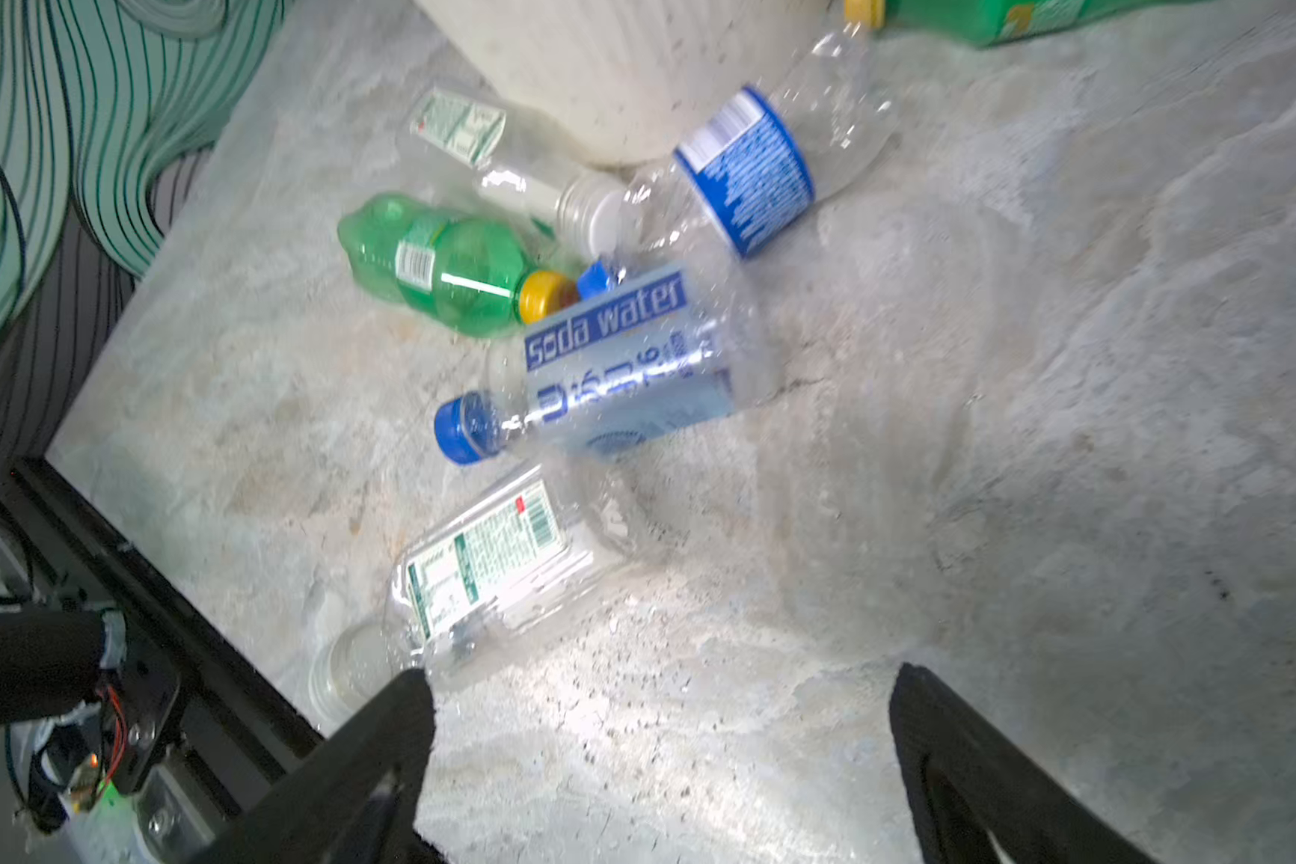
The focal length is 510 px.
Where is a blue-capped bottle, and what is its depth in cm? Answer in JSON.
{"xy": [651, 357], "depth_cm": 19.4}
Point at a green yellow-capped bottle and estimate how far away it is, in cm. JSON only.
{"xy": [437, 260], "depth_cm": 25.3}
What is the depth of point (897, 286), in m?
0.224
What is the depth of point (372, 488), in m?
0.311
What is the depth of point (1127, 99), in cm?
21.0
